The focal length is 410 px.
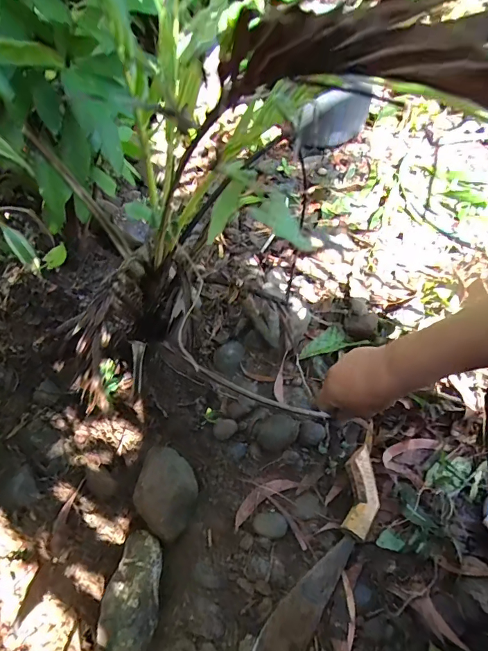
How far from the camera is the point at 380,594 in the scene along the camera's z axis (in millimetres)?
500

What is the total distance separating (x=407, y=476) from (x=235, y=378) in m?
0.297

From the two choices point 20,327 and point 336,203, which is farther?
point 336,203

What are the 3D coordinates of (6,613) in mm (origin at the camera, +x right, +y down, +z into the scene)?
(-255, 308, 438)

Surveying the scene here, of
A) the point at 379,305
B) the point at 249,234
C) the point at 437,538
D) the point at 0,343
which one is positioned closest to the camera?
the point at 437,538

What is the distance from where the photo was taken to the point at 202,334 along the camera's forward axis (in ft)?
2.371

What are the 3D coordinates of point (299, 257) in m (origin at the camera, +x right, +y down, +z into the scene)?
(0.112, -0.138, 0.831)

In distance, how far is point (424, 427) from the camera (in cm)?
58.9

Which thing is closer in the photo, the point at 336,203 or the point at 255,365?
the point at 255,365

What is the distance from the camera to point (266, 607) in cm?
48.0

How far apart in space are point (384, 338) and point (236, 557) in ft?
1.319

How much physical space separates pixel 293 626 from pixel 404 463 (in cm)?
25.4

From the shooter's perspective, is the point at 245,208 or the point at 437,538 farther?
the point at 245,208

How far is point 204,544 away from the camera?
0.526 m

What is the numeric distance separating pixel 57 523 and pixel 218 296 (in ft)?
1.449

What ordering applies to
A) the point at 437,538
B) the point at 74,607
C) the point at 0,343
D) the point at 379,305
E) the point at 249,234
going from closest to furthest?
the point at 74,607
the point at 437,538
the point at 0,343
the point at 379,305
the point at 249,234

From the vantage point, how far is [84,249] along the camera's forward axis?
0.762 metres

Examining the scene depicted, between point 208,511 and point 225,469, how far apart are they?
5.9 cm

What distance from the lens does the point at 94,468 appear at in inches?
21.69

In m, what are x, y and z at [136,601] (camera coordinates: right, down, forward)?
(-0.114, 0.290, 0.430)

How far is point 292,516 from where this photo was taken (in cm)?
55.3

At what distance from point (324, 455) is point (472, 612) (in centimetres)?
23.7

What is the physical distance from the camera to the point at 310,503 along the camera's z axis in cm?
56.8
